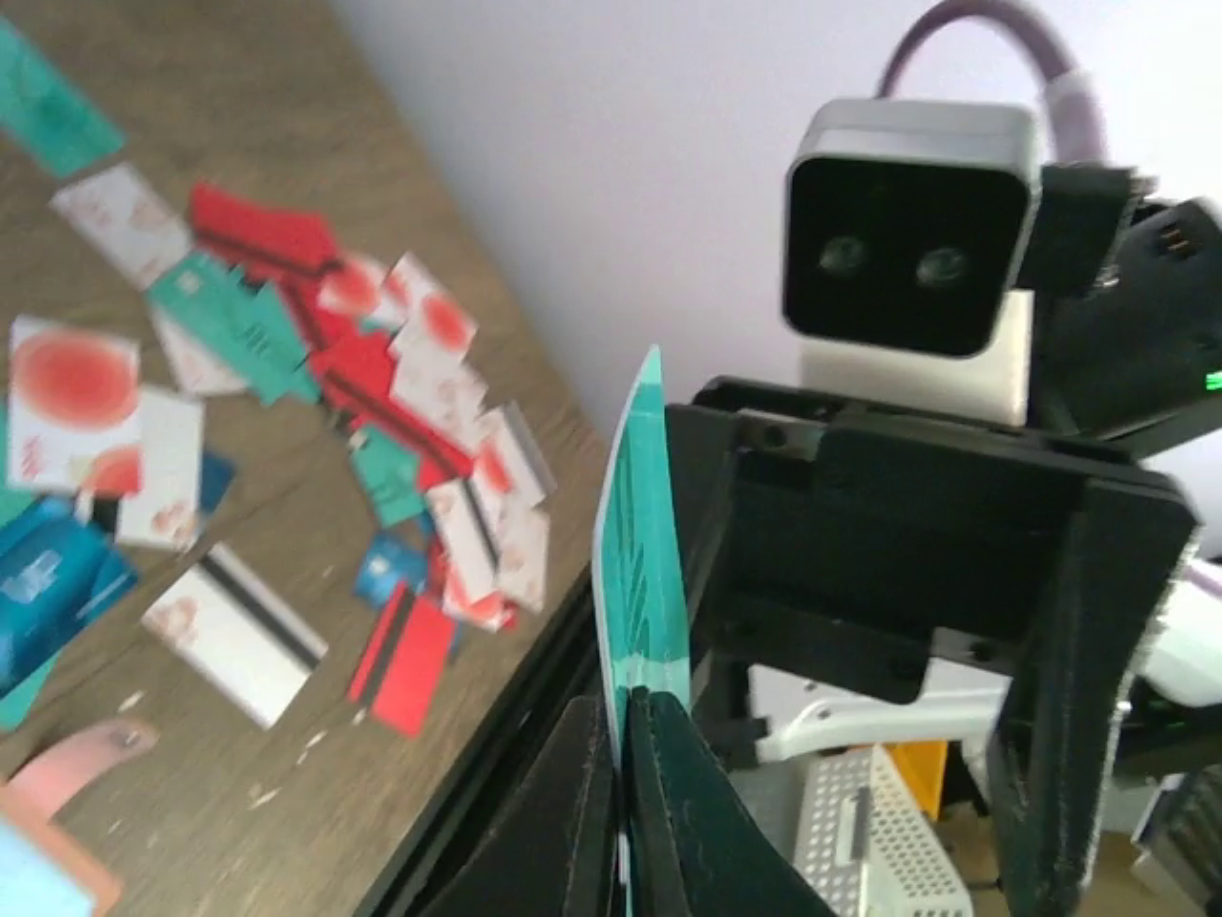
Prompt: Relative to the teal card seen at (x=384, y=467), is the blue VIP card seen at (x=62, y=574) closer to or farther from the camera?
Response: closer

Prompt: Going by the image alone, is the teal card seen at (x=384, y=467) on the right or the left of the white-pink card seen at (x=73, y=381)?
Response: right

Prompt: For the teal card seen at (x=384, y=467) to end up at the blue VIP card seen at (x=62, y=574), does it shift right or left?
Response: left

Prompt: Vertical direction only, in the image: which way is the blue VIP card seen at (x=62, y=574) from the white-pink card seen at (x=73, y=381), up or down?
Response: down

